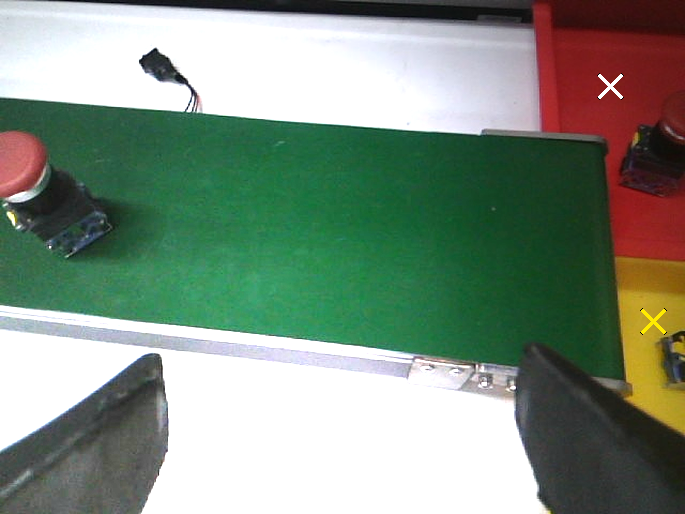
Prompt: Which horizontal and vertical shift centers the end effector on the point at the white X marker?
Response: About 21.5 cm right and 4.0 cm up.

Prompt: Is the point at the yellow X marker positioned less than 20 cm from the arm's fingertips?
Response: No

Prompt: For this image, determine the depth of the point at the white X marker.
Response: 43.3 cm or so.

